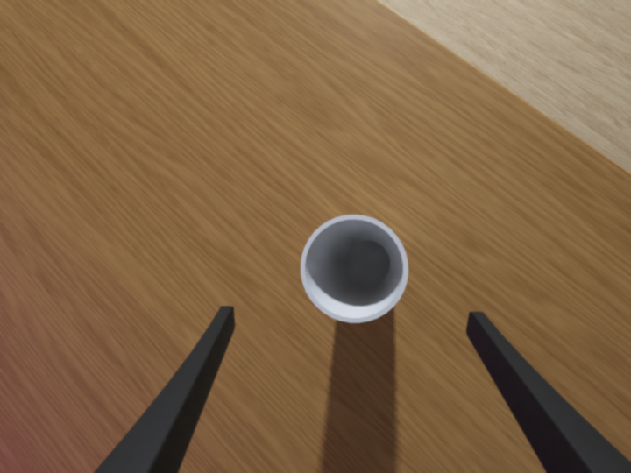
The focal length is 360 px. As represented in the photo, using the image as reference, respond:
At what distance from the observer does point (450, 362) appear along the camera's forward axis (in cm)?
31.4

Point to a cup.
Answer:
(354, 268)

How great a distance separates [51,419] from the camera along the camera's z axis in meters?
0.407

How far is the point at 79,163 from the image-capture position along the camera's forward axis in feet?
1.354

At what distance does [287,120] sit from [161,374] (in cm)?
29.5

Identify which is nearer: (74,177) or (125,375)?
(125,375)

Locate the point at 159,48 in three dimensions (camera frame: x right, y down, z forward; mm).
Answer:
(-172, -208, 395)

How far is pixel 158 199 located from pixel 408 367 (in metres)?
0.307

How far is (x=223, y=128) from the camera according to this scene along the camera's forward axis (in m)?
0.373

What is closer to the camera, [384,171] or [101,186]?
[384,171]

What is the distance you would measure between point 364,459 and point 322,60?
38.1cm

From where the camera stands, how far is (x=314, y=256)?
247 mm

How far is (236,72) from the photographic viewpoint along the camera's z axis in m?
0.372

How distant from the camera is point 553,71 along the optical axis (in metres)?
1.116

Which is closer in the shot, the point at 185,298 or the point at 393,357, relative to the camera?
the point at 393,357

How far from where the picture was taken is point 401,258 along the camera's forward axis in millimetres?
219

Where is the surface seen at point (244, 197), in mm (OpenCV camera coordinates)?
(-72, -40, 364)

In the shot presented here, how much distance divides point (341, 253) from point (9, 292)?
410mm
